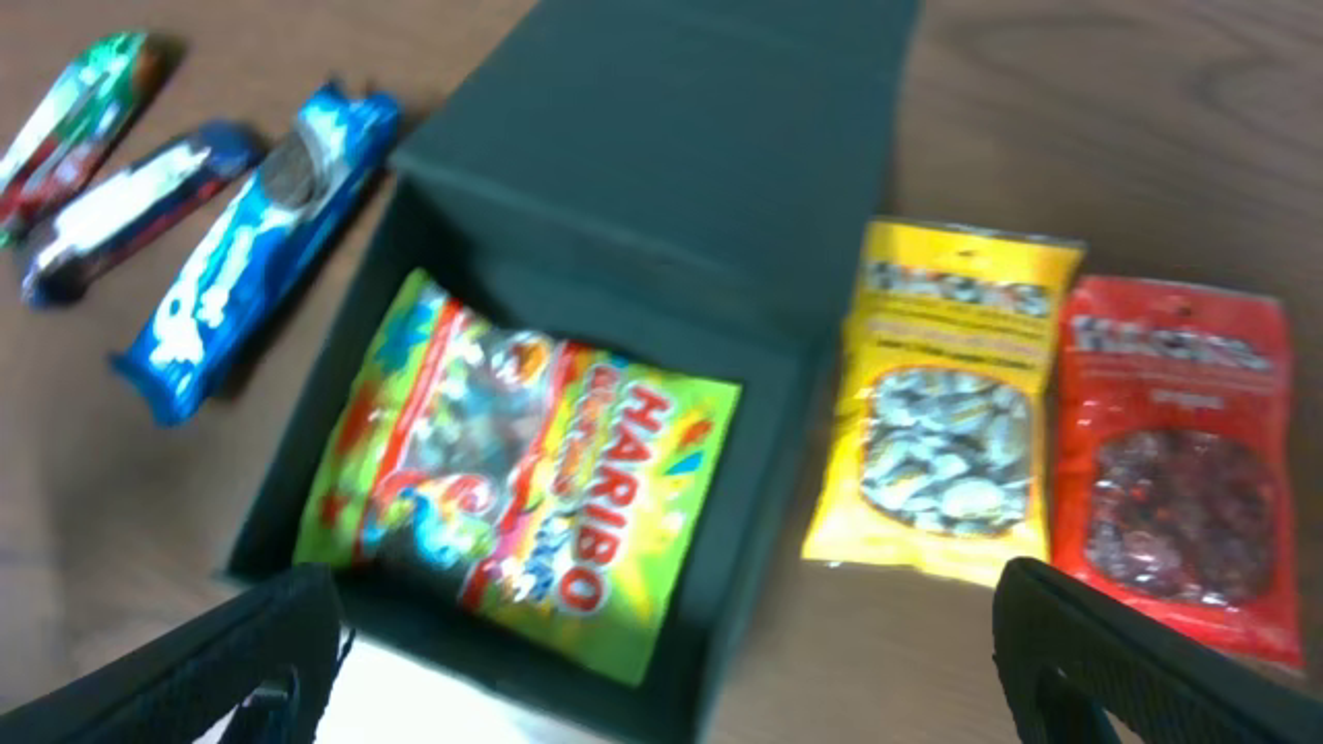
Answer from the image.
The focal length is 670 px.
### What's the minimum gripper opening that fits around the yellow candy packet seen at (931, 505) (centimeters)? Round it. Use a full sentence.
The width of the yellow candy packet seen at (931, 505) is 9 cm.

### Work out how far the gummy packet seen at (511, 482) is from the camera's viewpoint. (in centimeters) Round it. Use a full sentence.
The distance from the camera to the gummy packet seen at (511, 482) is 31 cm.

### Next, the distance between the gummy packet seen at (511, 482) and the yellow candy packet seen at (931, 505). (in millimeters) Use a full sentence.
The 3D distance between the gummy packet seen at (511, 482) and the yellow candy packet seen at (931, 505) comes to 192 mm.

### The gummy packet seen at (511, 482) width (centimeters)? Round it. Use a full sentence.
Width-wise, the gummy packet seen at (511, 482) comes in at 17 cm.

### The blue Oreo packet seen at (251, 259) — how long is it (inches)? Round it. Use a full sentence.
The physical length of the blue Oreo packet seen at (251, 259) comes to roughly 7 in.

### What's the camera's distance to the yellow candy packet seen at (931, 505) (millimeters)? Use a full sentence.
Seen from the camera, the yellow candy packet seen at (931, 505) lies at a depth of 305 mm.

